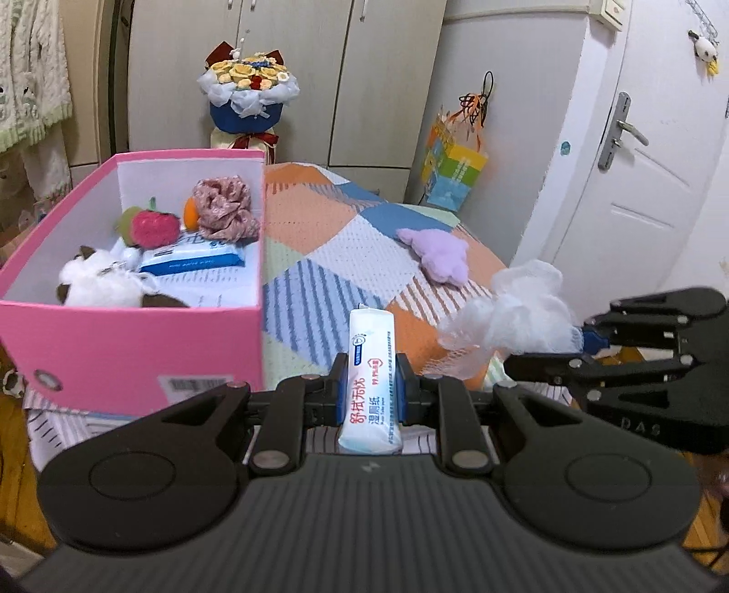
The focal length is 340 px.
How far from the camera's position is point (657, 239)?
923 mm

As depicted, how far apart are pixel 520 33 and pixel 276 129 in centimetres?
82.1

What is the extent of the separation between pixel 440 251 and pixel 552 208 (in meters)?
0.518

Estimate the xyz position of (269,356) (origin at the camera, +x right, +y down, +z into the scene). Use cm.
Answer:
(-8.4, 6.5, 27.8)

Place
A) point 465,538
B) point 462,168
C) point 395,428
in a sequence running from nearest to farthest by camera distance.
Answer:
point 465,538, point 395,428, point 462,168

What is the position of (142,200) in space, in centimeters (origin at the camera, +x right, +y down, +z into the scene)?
(-29.3, -10.4, 36.4)

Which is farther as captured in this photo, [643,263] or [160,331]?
[643,263]

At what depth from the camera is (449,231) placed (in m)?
0.538

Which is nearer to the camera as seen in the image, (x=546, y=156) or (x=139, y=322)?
(x=139, y=322)

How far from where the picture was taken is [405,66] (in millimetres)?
1036

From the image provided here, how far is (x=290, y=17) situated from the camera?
803 millimetres

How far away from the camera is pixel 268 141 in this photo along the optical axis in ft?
2.821

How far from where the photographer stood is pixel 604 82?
1.832 ft

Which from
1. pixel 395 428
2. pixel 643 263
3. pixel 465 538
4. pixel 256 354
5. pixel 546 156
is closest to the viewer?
pixel 465 538

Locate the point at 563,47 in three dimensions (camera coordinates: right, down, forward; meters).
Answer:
(0.458, -0.547, 0.558)

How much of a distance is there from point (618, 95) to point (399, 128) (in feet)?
2.626

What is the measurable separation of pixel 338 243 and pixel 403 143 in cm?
93.6

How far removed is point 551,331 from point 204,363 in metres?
0.201

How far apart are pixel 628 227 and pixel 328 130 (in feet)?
3.518

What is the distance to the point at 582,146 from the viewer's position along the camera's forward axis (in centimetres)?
65.8

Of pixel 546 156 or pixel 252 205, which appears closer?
pixel 252 205

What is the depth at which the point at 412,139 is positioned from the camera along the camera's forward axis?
1.240 m

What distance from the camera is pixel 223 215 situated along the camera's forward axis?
0.328m
